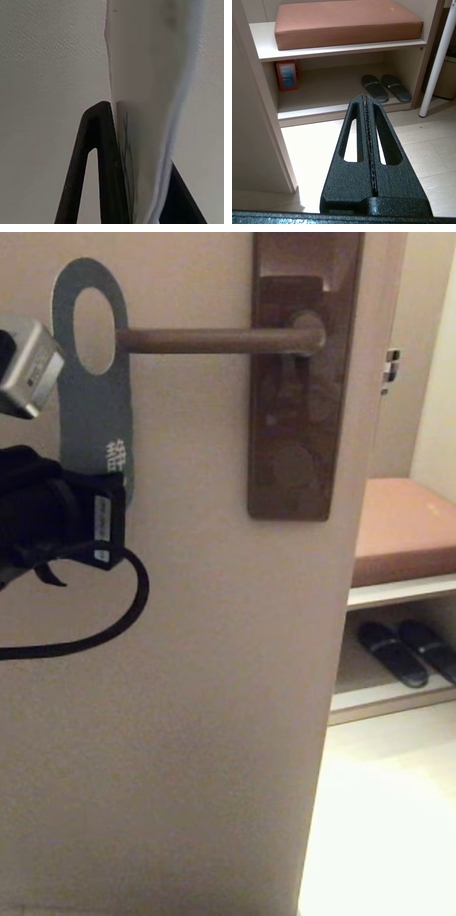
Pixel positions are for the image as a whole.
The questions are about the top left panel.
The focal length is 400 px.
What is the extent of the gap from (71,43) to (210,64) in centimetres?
7.8

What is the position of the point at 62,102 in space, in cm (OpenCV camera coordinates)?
(-2.3, -0.4, 18.2)

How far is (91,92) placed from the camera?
0.185m

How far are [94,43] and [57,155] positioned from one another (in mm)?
64

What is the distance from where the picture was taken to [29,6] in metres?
0.148

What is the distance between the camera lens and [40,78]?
0.169 meters

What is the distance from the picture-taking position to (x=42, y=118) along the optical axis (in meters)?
0.183

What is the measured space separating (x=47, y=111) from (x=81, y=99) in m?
0.016

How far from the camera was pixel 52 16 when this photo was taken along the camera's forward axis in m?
0.154

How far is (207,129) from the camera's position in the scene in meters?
0.239

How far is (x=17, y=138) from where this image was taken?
0.605 ft

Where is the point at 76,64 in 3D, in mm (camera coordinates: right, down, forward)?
(-16, -20, 172)

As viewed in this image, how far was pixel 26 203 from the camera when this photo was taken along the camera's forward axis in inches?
8.46

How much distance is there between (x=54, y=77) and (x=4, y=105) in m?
0.025

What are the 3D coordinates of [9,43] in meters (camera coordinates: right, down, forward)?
(-0.040, -0.026, 0.153)

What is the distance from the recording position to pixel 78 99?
0.185m
